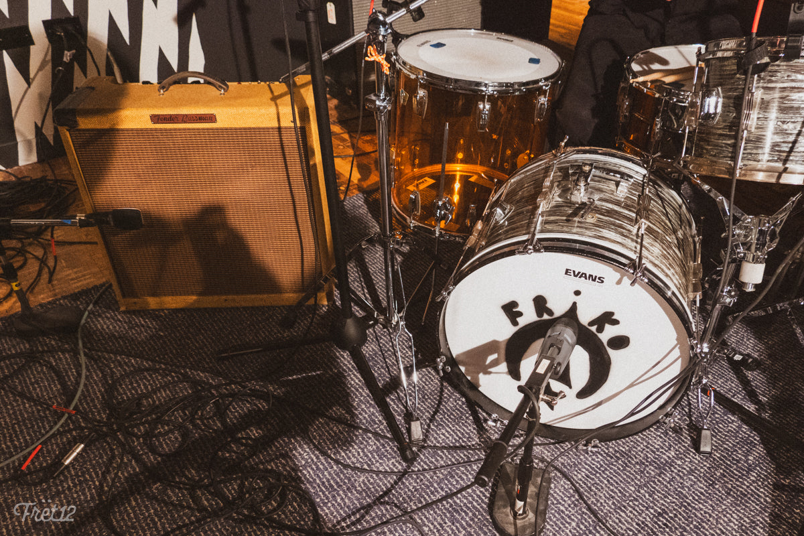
**Question:** Between the bass drum hoop seen at 578,250 and the guitar amplifier seen at 204,188, which is nearer the lens?
A) the guitar amplifier
B) the bass drum hoop
**Answer:** B

**Question:** Is the bass drum seen at 577,291 set back farther from the camera than the surface at 62,204?
A) Yes
B) No
**Answer:** B

**Question:** What's the distance between the white drum head seen at 600,352 and the guitar amplifier seen at 204,188?
A) 3.3 ft
B) 6.6 ft
C) 1.7 ft
**Answer:** A

**Question:** How far are the bass drum seen at 577,291 and the surface at 62,204 from each other?
A) 1.4 ft
B) 5.9 ft
C) 2.9 ft
**Answer:** B

**Question:** Does the gap between the lens and the white drum head seen at 600,352 exceed 3 ft?
A) Yes
B) No
**Answer:** A

**Question:** Less than 10 ft between the lens and the surface at 305,356?
A) No
B) Yes
**Answer:** B

**Question:** If you measured straight from the bass drum hoop seen at 578,250 to the surface at 37,30 with a ruler, what would you get?
A) 6.8 ft
B) 4.4 ft
**Answer:** A

